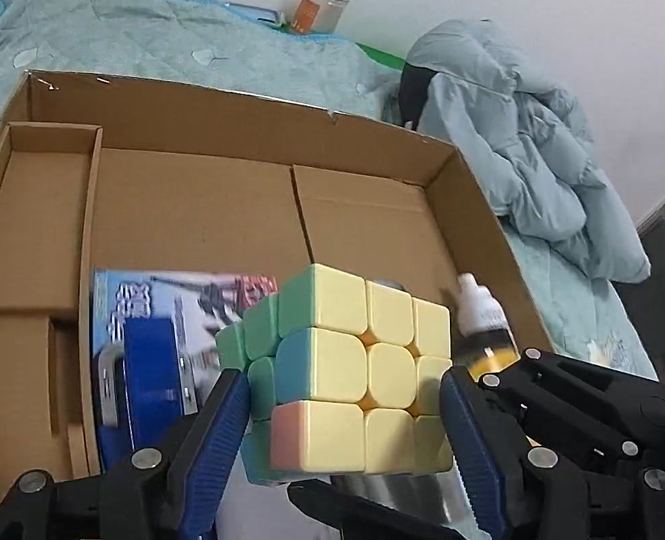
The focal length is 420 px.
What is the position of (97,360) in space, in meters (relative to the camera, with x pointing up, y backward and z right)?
(-0.050, -0.201, -0.130)

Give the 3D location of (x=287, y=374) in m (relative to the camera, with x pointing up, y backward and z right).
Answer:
(-0.028, -0.111, -0.012)

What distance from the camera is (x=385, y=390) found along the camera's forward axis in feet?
0.380

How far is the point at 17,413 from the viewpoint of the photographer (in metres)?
0.172

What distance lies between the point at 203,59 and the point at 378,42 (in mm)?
482

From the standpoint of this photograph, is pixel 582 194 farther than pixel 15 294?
Yes

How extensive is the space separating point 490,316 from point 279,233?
0.673 ft

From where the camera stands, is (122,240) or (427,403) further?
(122,240)

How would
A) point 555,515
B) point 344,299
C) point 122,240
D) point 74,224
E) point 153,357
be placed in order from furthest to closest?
point 122,240 > point 74,224 > point 153,357 > point 344,299 > point 555,515

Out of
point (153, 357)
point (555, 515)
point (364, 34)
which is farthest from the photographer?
point (364, 34)

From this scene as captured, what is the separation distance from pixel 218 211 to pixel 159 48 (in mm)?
322

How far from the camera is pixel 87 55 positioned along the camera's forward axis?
0.414m

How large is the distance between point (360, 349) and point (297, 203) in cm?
30.1

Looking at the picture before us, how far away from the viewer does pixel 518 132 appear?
526 millimetres

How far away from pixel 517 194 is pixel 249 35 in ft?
1.599

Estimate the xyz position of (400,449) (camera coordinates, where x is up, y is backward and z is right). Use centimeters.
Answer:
(-5.3, -11.3, 2.0)

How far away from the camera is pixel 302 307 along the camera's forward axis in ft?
0.372

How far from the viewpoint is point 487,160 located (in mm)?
494

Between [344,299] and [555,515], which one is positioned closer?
[555,515]

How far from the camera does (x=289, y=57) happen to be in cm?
60.7

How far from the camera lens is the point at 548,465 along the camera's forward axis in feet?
0.229

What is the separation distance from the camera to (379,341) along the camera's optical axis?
0.393 ft

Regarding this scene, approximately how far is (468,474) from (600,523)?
35 mm
